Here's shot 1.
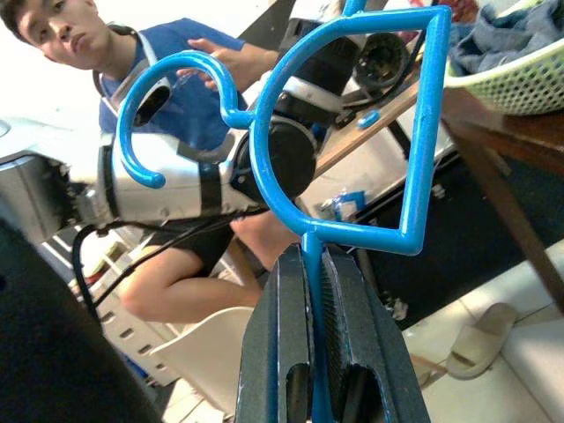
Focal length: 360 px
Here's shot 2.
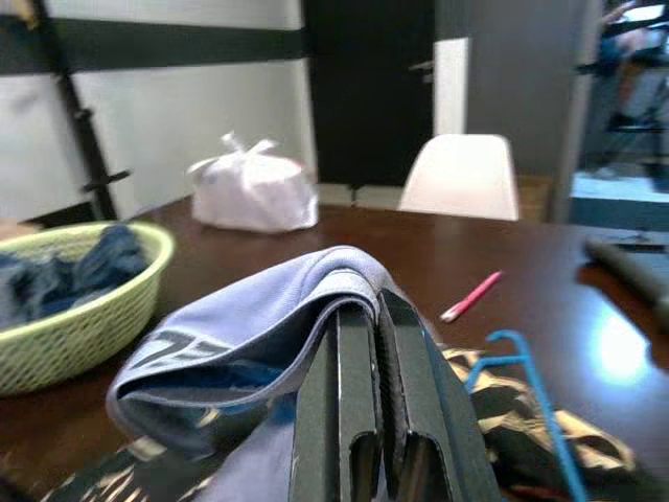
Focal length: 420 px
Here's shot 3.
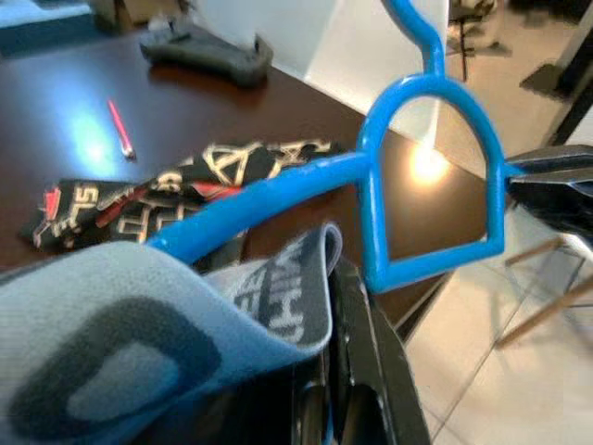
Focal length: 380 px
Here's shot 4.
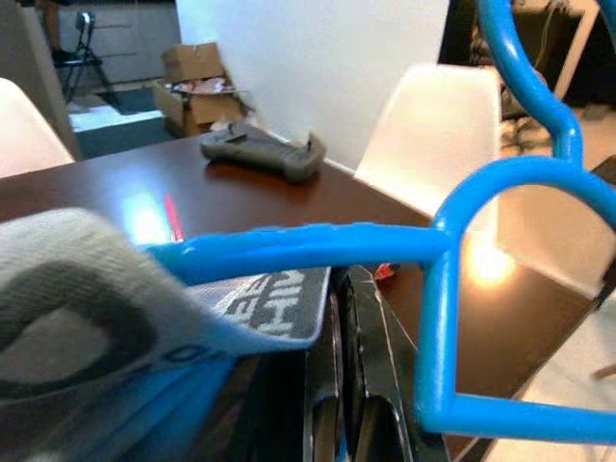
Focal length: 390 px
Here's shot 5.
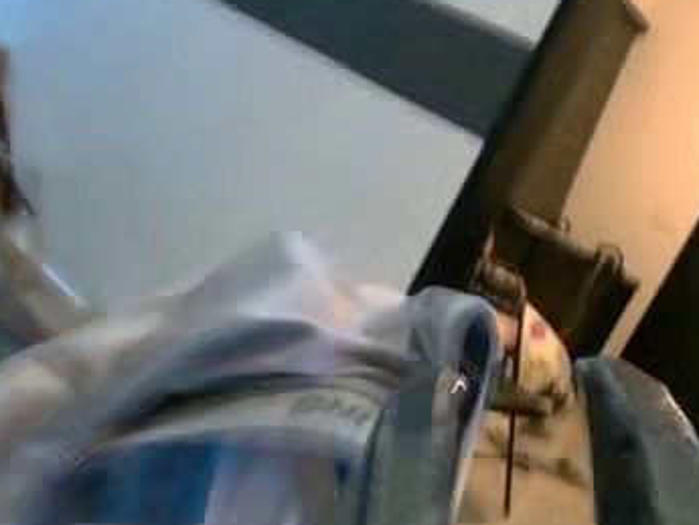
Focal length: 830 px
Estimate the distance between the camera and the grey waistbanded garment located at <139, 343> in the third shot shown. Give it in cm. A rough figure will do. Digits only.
6
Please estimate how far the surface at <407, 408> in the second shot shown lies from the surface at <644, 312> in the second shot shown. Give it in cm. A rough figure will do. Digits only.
51
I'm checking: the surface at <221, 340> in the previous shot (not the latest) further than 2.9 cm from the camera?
yes
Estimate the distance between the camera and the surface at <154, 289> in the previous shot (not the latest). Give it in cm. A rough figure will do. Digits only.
6
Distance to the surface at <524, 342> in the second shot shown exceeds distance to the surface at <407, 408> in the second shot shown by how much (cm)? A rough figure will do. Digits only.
36
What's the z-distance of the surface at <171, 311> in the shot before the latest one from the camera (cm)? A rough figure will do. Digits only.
7
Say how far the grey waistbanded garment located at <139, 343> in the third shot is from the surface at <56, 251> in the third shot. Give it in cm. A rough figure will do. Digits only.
35
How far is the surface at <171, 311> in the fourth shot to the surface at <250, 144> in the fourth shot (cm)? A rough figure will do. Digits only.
67
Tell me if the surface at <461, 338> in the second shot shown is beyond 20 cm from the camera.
yes
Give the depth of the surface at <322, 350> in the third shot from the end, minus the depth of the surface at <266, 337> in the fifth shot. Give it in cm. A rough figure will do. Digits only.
-6
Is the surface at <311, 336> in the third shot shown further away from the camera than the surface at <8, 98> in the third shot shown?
no
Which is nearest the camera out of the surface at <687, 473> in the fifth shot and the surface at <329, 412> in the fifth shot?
surface at <687, 473> in the fifth shot
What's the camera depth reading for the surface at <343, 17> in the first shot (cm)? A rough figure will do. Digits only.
11
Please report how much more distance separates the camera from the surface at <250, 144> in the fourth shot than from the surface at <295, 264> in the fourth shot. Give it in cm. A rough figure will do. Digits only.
65
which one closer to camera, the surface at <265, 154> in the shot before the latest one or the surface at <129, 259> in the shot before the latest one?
surface at <129, 259> in the shot before the latest one
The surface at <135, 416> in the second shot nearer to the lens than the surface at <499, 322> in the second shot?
yes
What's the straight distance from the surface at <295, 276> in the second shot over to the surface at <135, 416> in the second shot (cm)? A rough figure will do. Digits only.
8
